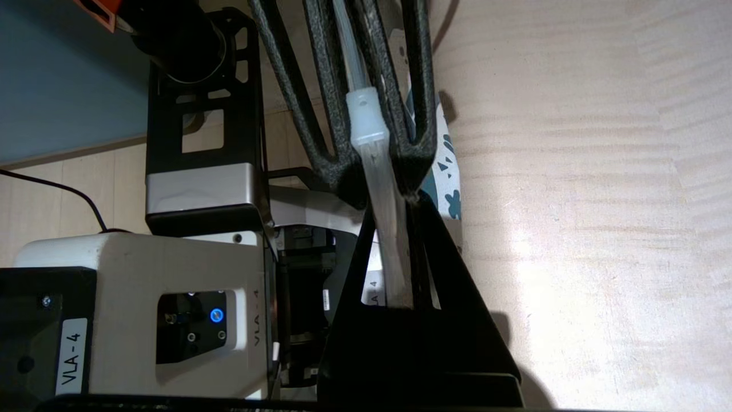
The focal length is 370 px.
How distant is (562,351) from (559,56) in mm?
189

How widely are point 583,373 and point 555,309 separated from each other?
0.123 feet

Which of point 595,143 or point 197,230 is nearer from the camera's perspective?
point 595,143

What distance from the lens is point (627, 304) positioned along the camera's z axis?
21.2 cm

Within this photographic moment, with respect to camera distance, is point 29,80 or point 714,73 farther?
point 29,80

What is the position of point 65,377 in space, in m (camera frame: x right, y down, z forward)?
(-0.155, 0.088, 0.188)

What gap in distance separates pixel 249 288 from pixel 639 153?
0.37m

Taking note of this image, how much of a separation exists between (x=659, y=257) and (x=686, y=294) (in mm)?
24

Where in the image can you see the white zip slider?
[366,123]

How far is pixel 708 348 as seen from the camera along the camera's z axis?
0.20 meters

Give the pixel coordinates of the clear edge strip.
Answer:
(391,229)

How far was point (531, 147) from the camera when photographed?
239 millimetres

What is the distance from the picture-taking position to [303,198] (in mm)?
825

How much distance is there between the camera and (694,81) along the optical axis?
228 millimetres

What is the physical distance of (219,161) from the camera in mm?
468

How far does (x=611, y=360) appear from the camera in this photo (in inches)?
8.17

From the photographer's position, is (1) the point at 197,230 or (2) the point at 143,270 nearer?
(2) the point at 143,270

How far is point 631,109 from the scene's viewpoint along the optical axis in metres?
0.23

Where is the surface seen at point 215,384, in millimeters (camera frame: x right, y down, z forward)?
(-132, 155, 319)
